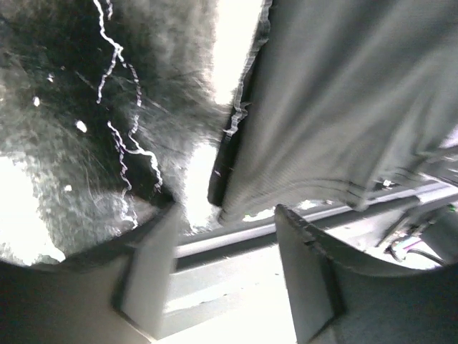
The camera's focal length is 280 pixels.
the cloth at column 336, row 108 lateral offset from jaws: 6.1 cm right
